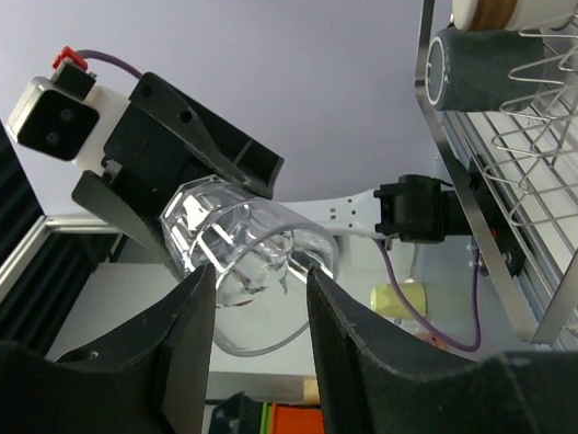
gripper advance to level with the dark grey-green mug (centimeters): 28
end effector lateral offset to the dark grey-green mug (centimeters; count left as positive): -21
